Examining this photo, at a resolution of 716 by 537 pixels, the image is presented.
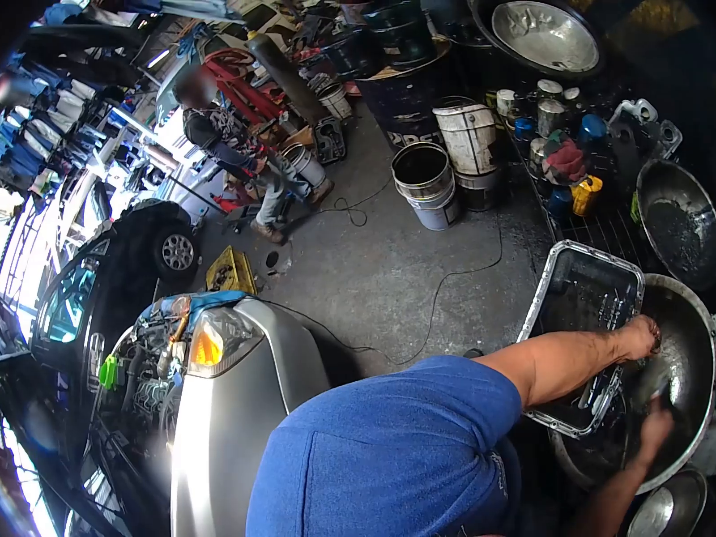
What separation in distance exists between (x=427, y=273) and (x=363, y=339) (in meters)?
0.537

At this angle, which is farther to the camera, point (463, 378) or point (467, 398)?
point (463, 378)

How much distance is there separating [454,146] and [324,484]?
1328mm

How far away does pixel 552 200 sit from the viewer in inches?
26.75

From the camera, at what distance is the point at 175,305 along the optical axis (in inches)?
42.45

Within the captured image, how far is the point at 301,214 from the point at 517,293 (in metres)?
1.745

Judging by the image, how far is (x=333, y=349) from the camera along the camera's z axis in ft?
5.381

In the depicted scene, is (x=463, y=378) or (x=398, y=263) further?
(x=398, y=263)

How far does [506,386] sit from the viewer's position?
0.715ft

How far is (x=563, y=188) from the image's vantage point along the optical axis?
640 millimetres

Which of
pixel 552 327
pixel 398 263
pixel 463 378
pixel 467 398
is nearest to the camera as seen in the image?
pixel 467 398

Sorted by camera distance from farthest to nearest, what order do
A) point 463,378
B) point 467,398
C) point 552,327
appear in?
point 552,327
point 463,378
point 467,398

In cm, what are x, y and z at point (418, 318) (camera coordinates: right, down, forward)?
(33.6, 27.6, 149.0)

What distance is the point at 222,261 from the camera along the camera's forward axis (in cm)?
235.6

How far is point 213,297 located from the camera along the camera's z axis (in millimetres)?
1088

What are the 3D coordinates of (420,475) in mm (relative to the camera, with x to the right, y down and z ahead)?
(35, 117, 121)

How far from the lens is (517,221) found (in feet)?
4.542

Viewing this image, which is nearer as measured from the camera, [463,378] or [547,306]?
[463,378]

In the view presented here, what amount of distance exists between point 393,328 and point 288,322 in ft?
2.224

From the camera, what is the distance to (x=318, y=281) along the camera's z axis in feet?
6.296

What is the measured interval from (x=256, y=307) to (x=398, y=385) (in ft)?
3.245

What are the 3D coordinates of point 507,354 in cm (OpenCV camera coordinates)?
(16.3, 9.4, 25.9)

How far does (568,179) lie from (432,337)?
1.064 m
